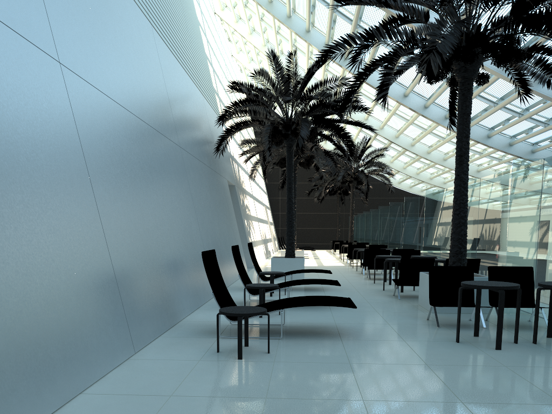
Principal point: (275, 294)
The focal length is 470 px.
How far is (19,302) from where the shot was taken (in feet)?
11.5

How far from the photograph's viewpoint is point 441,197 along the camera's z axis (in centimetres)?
1351

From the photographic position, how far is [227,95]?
73.6 ft

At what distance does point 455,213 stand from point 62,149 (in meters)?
6.64

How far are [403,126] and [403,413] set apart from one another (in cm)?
2295

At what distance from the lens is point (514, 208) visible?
798 centimetres

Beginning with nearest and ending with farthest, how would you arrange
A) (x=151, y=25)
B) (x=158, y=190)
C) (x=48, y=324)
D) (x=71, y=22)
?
(x=48, y=324), (x=71, y=22), (x=158, y=190), (x=151, y=25)

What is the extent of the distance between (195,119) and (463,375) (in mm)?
10398

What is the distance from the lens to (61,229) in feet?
14.3

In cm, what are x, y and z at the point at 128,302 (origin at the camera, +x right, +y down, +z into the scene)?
(-175, 9, 554)

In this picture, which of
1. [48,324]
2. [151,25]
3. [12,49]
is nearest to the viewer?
[48,324]

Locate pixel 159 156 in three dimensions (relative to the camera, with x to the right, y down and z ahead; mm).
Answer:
(-2046, -2426, 8238)

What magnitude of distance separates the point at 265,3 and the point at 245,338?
1822 cm

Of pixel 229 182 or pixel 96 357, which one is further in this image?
pixel 229 182

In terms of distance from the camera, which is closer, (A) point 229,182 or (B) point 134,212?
(B) point 134,212

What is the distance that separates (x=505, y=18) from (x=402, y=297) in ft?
18.4

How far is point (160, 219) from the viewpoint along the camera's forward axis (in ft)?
24.8

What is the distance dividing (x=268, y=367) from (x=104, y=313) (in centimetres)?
179

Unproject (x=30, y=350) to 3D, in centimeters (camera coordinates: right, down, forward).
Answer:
(-185, 42, 353)

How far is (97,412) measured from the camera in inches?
145

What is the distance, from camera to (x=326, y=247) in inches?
1531

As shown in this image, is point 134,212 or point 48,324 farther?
point 134,212

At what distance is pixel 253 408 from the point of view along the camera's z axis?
3777 millimetres
